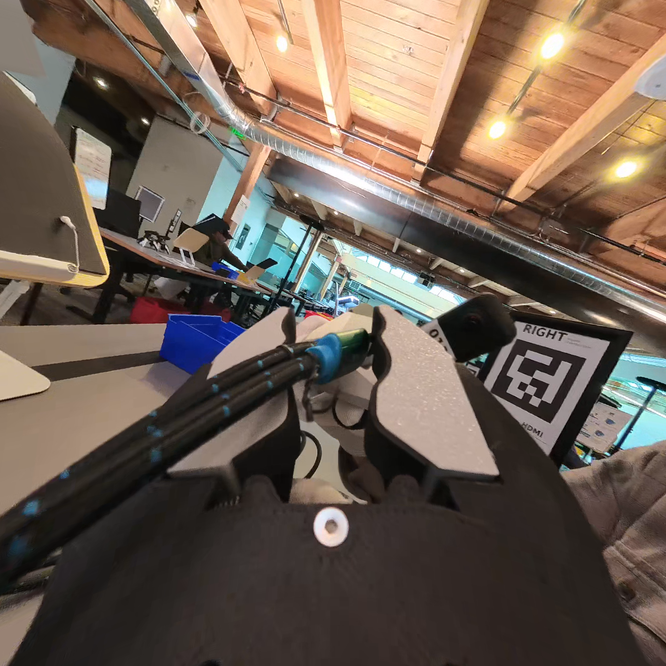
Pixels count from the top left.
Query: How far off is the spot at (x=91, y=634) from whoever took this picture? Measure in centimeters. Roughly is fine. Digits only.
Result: 4
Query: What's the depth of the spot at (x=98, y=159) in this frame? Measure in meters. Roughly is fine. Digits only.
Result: 1.39
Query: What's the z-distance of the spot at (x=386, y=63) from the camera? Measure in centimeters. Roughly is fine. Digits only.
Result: 290
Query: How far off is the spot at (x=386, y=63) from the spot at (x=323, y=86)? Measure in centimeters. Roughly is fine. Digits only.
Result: 68
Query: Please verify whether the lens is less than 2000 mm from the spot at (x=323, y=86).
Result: No.
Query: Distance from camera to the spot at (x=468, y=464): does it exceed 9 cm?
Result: No.
